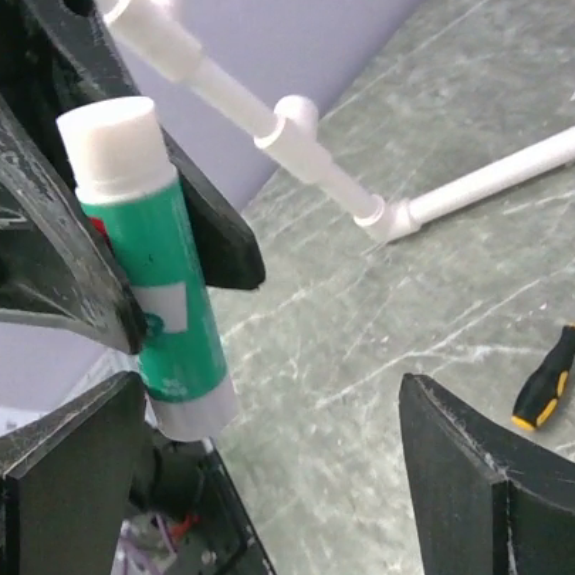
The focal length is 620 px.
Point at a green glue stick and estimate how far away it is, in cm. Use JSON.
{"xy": [159, 283], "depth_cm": 11.8}
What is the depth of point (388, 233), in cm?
59.6
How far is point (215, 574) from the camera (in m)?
0.575
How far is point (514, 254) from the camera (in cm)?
52.4
